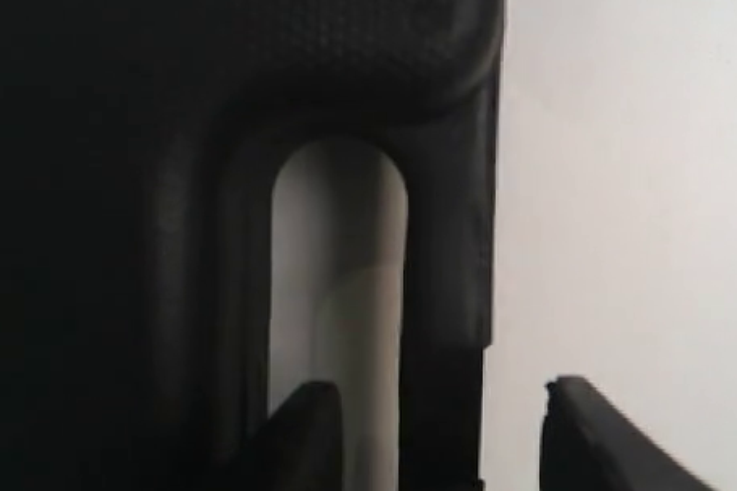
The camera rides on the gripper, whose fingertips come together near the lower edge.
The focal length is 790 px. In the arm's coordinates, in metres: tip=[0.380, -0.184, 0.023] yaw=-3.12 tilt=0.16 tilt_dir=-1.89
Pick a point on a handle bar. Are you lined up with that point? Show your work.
Handle bar: pixel (449, 276)
Going straight down, the gripper lands at: (447, 470)
Offset right in the image: about 0.000 m
Offset up in the image: about 0.032 m
Image right, in the arm's axes = (cos(yaw), sin(yaw)) = (cos(-3.12), sin(-3.12)) = (-1.000, -0.022)
Image up, in the arm's axes = (-sin(yaw), cos(yaw)) = (0.022, -1.000)
Move = offset right * image right + offset up * image up = 0.000 * (-1.000, -0.022) + 0.032 * (0.022, -1.000) = (0.001, -0.032) m
Goal = tip + move = (0.380, -0.184) + (0.001, -0.032) = (0.381, -0.216) m
Length of the move = sqrt(0.001^2 + (-0.032)^2) = 0.032 m
Lined up (within 0.02 m)? 0.032 >= 0.02, so no
